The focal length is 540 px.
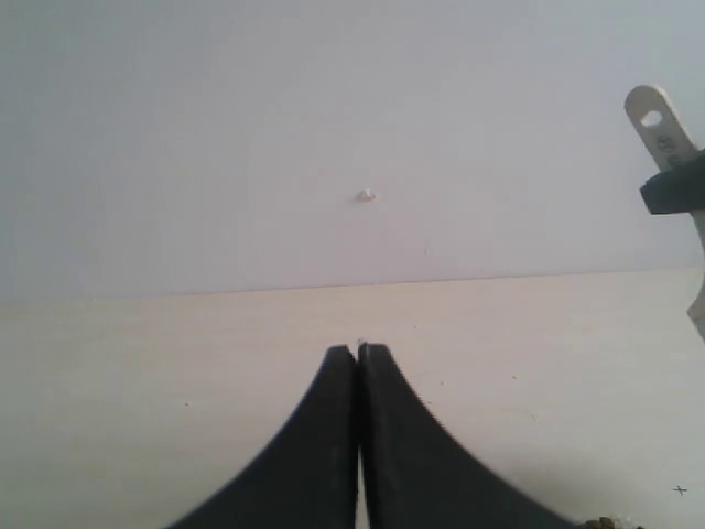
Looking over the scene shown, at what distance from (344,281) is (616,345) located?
0.329 m

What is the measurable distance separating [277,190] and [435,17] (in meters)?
0.266

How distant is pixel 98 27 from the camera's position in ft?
1.813

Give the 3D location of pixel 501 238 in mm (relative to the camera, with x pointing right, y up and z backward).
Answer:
(206, 2, -737)

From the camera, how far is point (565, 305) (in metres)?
0.685

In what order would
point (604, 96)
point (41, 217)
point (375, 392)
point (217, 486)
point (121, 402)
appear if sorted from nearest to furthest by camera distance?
1. point (375, 392)
2. point (217, 486)
3. point (121, 402)
4. point (41, 217)
5. point (604, 96)

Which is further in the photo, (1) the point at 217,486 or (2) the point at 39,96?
(2) the point at 39,96

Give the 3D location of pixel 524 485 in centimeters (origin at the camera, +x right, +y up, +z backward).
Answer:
(12.8, -18.1, -40.3)

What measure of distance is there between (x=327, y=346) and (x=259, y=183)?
0.694 ft

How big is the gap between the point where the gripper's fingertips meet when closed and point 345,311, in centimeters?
53.9

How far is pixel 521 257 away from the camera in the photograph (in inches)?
29.73

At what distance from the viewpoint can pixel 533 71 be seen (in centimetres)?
65.0

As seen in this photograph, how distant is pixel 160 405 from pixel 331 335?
0.632 feet

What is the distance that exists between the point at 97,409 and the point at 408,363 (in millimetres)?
289

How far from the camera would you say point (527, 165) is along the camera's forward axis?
0.699 m

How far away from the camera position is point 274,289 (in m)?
0.708

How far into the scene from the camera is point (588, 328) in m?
0.631

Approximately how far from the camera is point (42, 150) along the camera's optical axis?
0.591m

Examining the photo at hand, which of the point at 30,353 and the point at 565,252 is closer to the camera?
the point at 30,353

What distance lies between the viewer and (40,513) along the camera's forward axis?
0.370m

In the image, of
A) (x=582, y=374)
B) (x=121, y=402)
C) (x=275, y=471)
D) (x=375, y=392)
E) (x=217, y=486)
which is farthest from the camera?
(x=582, y=374)

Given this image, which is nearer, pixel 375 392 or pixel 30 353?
pixel 375 392

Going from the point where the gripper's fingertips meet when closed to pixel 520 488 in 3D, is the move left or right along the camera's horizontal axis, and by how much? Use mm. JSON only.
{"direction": "right", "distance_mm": 123}

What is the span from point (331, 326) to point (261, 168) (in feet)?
0.666

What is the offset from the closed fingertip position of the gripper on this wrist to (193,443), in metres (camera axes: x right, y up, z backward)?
(-0.127, -0.131, -0.317)

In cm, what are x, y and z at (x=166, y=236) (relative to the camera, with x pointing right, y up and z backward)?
(-22.1, 0.4, -65.4)

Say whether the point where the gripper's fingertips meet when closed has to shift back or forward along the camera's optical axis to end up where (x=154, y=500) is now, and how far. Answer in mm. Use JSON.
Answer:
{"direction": "forward", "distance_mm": 262}
